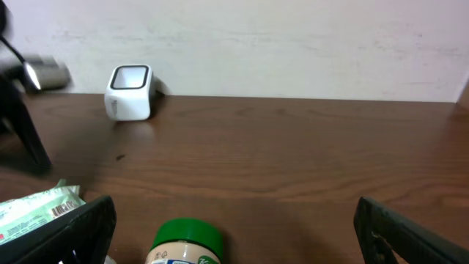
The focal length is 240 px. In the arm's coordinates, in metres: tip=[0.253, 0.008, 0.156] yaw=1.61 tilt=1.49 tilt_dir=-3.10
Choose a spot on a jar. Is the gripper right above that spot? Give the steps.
Jar: at (187, 243)
Spot straight below the gripper: below the picture
Gap right in the picture ≈ -0.039 m
Gap up in the picture ≈ 0.059 m
Picture right, in the arm's axes = (cos(yaw), sin(yaw)) = (cos(1.61), sin(1.61)) = (-0.039, 0.999)
Picture up, in the arm's axes = (-sin(yaw), cos(yaw)) = (-0.999, -0.039)
Move = gap right × picture right + gap up × picture up = -0.039 × (-0.039, 0.999) + 0.059 × (-0.999, -0.039) = (-0.057, -0.041) m
Goal = tip + move = (0.253, 0.008) + (-0.057, -0.041) = (0.196, -0.033) m
Length of the move = √((-0.057)² + (-0.041)²) = 0.070 m
Lined up (within 0.02 m)? 0.070 ≥ 0.02, so no
